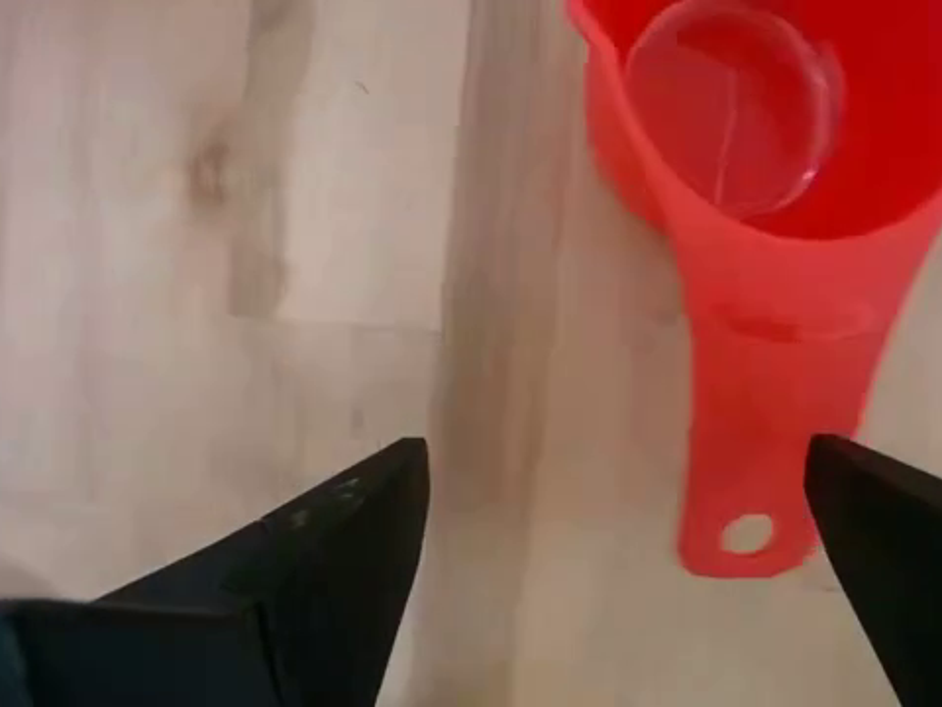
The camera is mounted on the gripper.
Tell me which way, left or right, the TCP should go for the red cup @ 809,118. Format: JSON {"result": "right"}
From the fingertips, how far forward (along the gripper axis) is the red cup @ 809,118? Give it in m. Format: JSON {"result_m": 0.038}
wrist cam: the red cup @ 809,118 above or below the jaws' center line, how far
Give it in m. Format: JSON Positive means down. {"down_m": -0.057}
